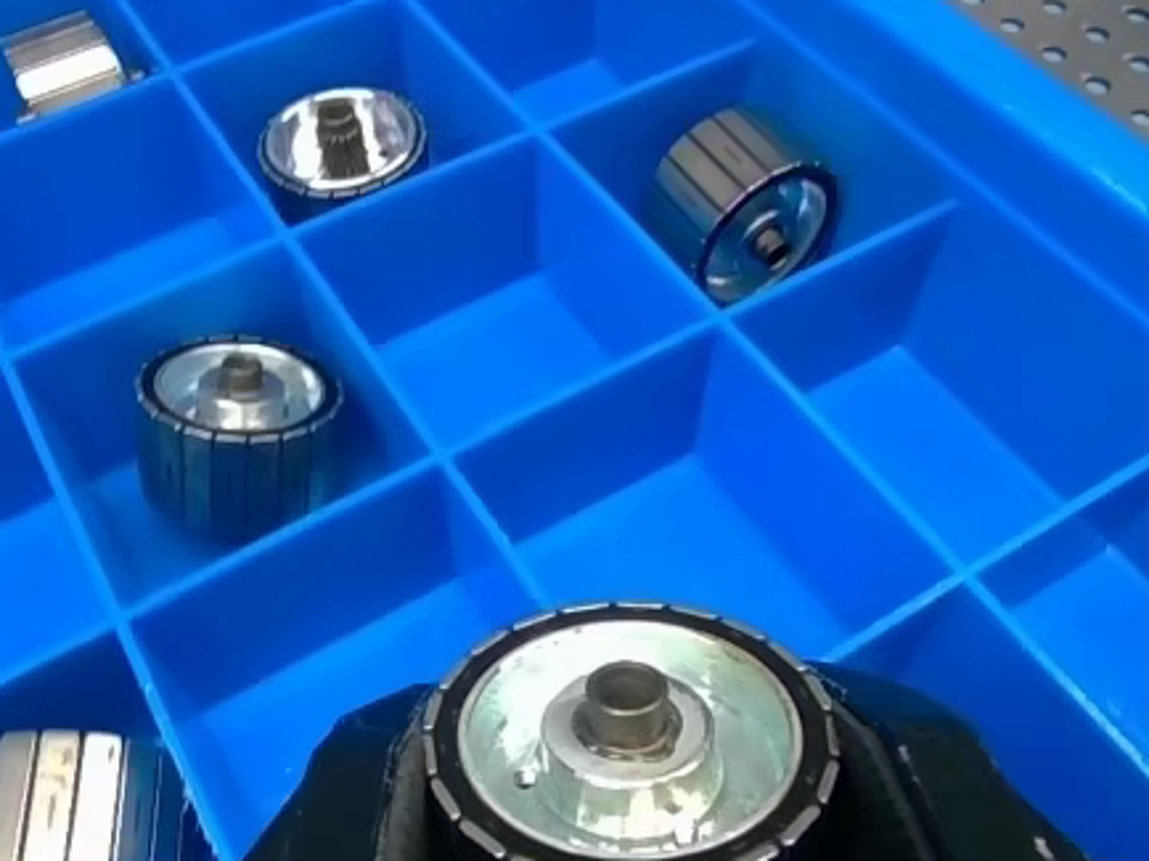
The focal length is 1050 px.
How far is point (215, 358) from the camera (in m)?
0.181
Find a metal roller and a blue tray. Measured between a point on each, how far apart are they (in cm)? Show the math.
Metal roller: pixel (628, 756), depth ≈ 9.0 cm
Blue tray: pixel (1023, 462), depth ≈ 18.9 cm
Difference across the image ≈ 9.0 cm
Depth difference = 18.9 − 9.0 = 9.9 cm
Straight-line distance = √(difference across the image² + depth difference²) = √(9.0² + 9.9²) = 13.4 cm
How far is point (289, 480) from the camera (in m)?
0.174
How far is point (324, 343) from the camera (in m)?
0.186
